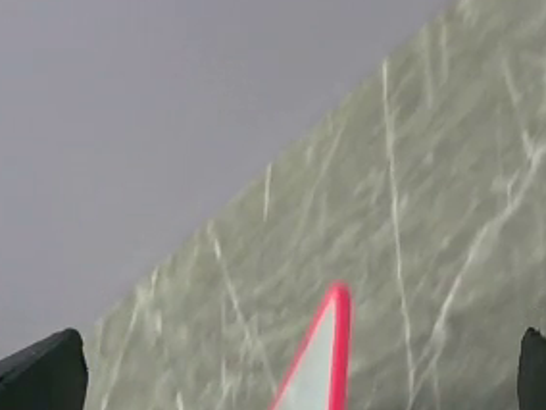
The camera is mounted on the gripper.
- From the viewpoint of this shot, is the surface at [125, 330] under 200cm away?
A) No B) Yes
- B) Yes
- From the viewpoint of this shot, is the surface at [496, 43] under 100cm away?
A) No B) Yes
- B) Yes
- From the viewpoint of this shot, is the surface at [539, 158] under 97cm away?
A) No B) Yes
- B) Yes
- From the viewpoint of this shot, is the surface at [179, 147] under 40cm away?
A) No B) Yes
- A) No
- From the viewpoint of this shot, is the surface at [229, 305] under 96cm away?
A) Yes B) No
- A) Yes
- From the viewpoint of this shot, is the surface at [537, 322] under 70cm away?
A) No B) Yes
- B) Yes
